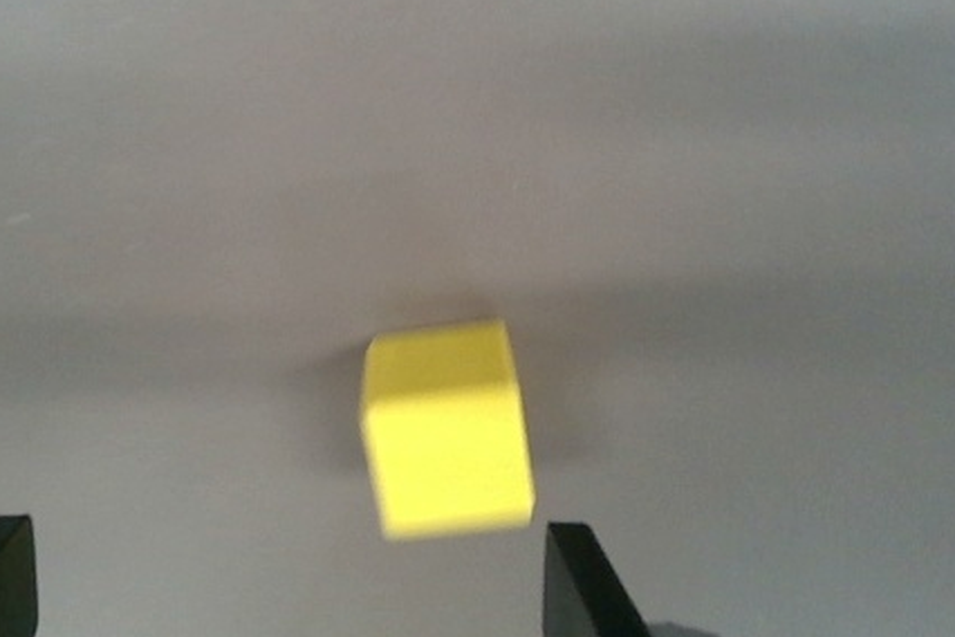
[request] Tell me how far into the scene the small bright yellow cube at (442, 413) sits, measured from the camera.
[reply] About 279 millimeters.
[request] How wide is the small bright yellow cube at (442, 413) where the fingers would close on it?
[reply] About 52 millimeters.
